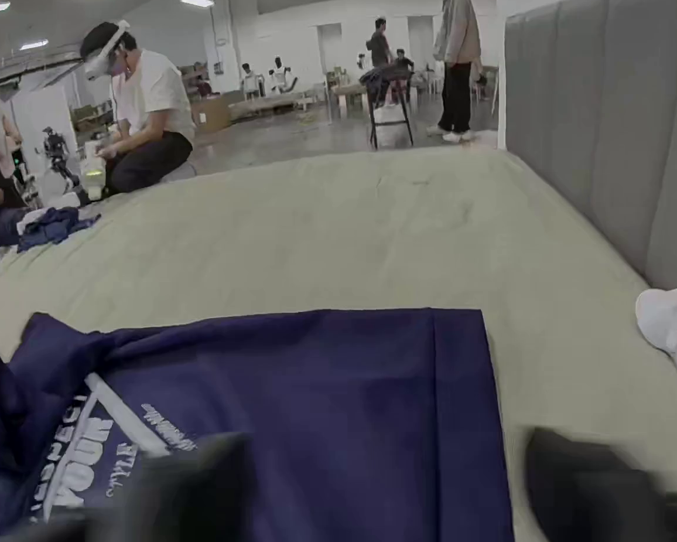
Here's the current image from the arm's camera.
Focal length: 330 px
Tell me the distance from the viewpoint to pixel 305,196.
65.5cm.
Please report the distance between the lens and pixel 590,212.
42.3cm.
I'd like to know the distance between pixel 355,231 and pixel 590,212.
38.0cm.
So how much further back is pixel 222,201 than pixel 674,315, then?
51.9cm.
how far away is pixel 324,175 from the camera in this shot
75.5cm.
What depth does the camera see pixel 355,231 at?
49.1cm.
What is the distance between the camera and pixel 614,312?
26.8cm.
